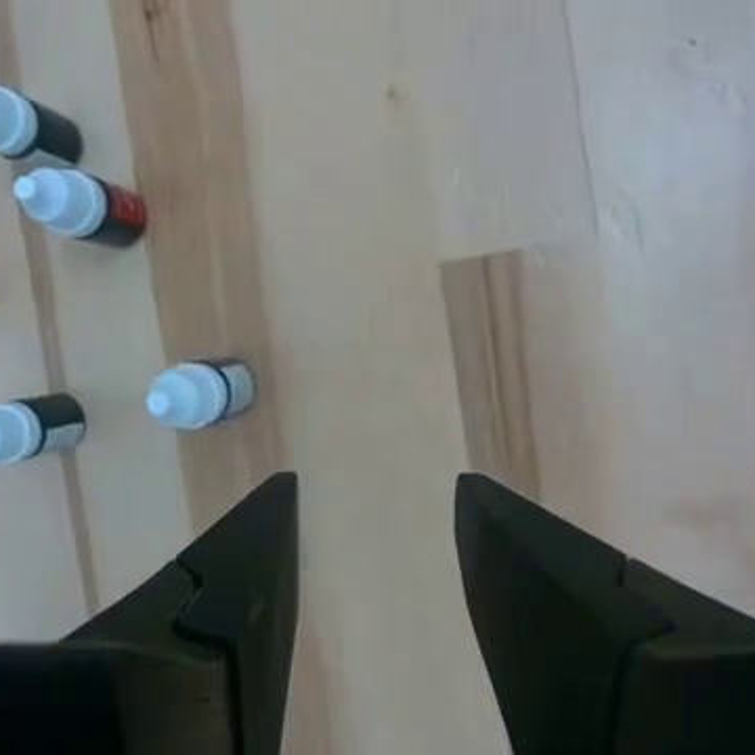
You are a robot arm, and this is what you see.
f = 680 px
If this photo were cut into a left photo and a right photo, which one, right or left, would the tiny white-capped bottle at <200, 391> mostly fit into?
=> left
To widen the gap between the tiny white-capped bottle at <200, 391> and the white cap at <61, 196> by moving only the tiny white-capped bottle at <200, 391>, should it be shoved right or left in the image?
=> right
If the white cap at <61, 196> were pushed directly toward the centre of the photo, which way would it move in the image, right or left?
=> right
